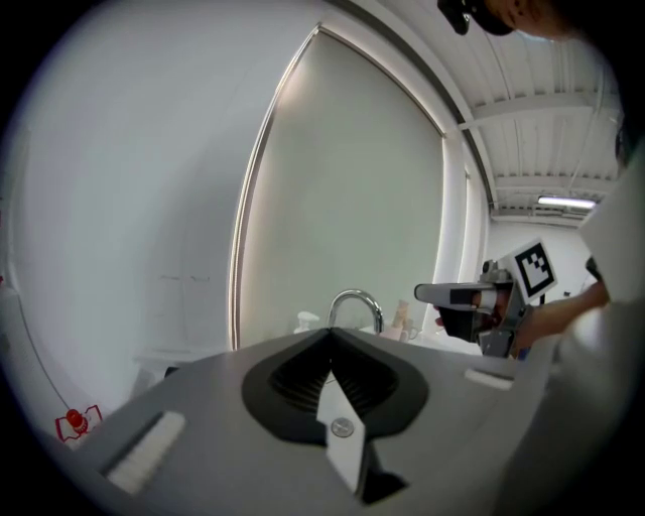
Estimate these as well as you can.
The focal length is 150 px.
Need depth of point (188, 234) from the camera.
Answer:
0.251 m.
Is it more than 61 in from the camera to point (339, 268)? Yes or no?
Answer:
No.
